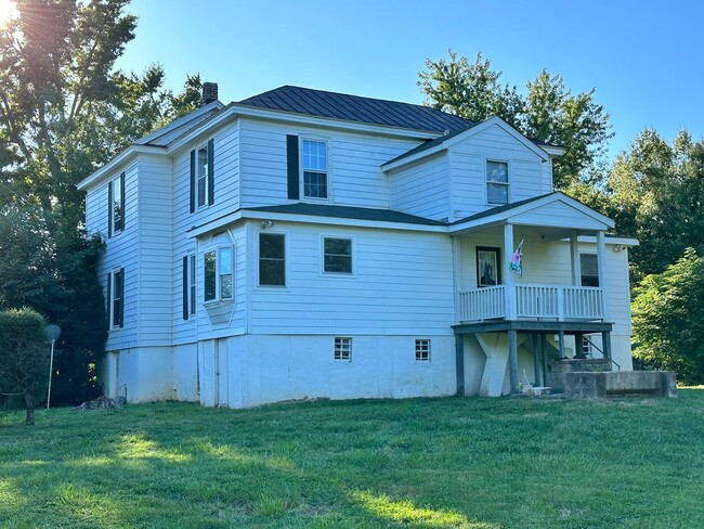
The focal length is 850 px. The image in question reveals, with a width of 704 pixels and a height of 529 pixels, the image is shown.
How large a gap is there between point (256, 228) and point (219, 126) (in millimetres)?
3988

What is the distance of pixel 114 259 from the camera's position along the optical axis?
25906 millimetres

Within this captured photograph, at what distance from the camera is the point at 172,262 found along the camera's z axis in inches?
959

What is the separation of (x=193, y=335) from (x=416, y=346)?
601 centimetres

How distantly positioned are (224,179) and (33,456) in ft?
37.3

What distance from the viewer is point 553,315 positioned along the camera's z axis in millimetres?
20109

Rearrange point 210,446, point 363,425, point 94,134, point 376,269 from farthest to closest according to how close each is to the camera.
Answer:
point 94,134
point 376,269
point 363,425
point 210,446

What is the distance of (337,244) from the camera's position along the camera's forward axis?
783 inches

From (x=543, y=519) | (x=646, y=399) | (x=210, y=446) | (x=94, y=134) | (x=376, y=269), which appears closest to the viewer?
(x=543, y=519)

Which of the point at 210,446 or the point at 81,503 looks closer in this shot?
the point at 81,503

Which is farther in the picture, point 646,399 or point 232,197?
point 232,197

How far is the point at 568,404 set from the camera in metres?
15.3

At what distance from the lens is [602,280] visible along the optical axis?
21.1m

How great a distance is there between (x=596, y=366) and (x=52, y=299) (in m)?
15.3

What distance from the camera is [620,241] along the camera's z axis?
81.6ft

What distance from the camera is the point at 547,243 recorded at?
23.0 m

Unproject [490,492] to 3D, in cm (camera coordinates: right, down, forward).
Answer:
(130, 215, 807)

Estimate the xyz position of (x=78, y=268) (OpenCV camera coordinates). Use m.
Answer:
(-8.37, 0.12, 26.14)

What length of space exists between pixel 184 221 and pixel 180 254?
0.93 metres

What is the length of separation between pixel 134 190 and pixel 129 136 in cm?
1115

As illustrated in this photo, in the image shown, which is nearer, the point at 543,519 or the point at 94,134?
the point at 543,519

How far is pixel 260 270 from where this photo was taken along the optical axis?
1889 centimetres

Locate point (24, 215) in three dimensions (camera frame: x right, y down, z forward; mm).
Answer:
(-9707, -1460, 25312)
